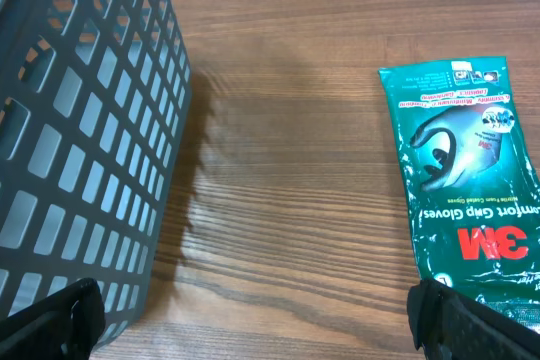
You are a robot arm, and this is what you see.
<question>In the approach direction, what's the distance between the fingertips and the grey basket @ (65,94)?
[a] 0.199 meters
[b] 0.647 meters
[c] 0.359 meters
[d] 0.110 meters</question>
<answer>d</answer>
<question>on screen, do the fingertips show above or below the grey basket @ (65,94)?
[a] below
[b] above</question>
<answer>a</answer>
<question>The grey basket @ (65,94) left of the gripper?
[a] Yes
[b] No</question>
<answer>a</answer>
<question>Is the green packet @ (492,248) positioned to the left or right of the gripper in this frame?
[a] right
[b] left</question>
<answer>a</answer>
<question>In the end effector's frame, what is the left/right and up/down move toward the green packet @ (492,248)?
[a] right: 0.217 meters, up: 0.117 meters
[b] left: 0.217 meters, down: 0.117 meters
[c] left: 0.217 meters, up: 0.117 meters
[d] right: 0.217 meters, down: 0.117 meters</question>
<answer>d</answer>
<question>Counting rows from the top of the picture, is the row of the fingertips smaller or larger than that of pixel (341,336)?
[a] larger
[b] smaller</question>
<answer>b</answer>
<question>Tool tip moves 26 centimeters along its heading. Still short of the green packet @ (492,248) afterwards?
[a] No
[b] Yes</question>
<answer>a</answer>
